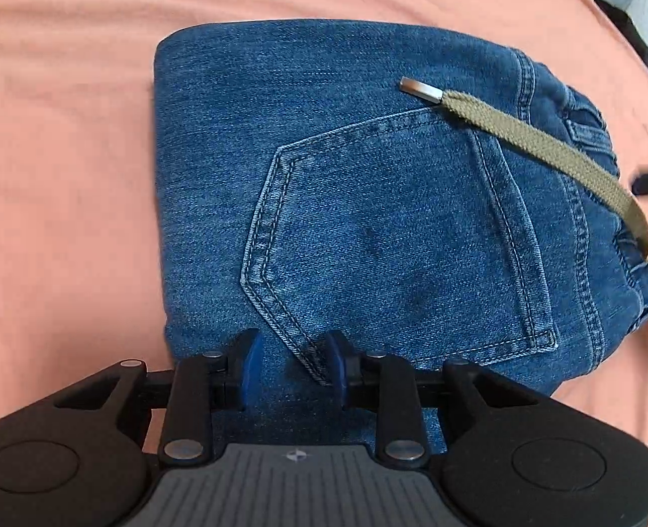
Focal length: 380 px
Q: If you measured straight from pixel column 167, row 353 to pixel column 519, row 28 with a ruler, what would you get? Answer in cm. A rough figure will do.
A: 51
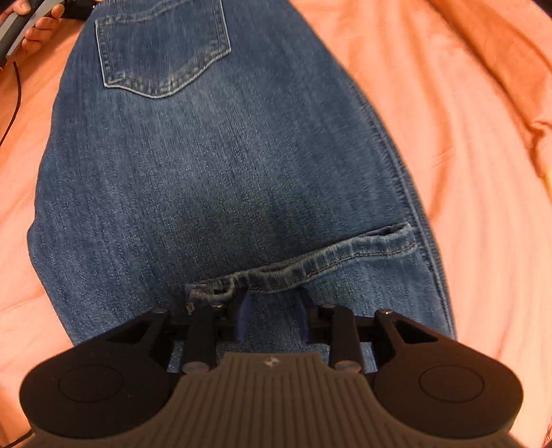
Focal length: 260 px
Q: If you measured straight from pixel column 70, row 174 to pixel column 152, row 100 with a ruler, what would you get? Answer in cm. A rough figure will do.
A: 8
